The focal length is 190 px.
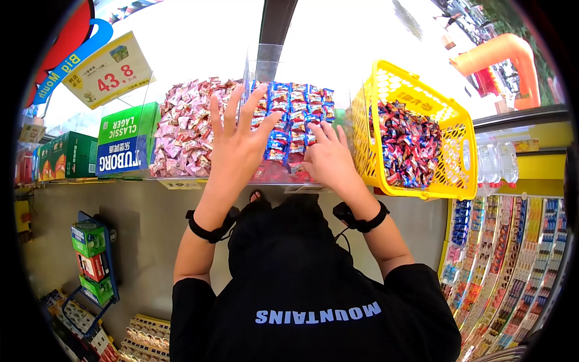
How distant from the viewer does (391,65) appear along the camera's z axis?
1.027ft

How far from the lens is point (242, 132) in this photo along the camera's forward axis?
246mm

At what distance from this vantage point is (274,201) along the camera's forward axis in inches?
60.51

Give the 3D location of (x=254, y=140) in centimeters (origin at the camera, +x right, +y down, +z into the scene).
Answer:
(-6.1, -6.8, 25.8)

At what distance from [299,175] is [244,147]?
0.809 ft

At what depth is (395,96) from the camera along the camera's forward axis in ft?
1.422

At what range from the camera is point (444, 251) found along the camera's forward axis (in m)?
2.120

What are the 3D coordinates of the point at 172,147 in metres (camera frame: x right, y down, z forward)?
(-0.295, -0.096, 0.361)

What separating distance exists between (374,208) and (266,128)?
0.789 ft

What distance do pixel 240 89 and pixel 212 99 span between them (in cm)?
4.6

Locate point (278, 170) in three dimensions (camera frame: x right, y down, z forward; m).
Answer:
(-0.048, -0.045, 0.481)

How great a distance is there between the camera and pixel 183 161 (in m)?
0.370

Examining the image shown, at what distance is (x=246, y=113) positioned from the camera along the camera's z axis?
0.770 ft

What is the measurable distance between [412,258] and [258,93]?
1.400ft

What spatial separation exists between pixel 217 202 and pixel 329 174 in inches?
7.64

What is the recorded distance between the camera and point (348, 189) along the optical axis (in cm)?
31.1

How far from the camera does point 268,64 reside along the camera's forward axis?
1.376 ft
